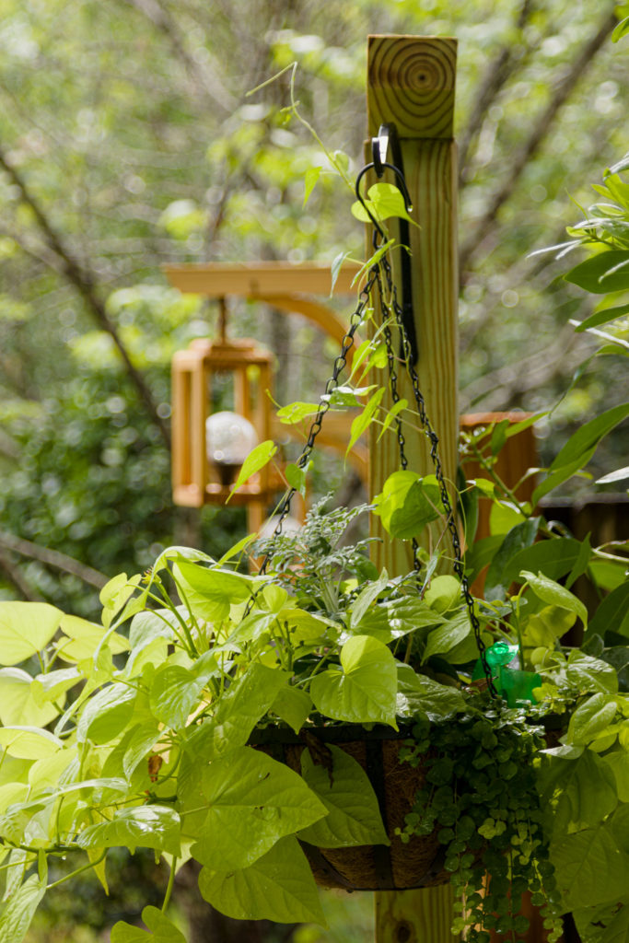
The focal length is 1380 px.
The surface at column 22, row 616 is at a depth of 131.1 centimeters.
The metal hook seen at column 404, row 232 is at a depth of 140.8 centimeters.
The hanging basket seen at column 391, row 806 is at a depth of 121.6 centimeters.
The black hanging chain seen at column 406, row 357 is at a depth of 137.1 centimeters.
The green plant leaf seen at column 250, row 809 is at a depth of 113.0 centimeters.
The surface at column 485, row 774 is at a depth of 120.4 centimeters.
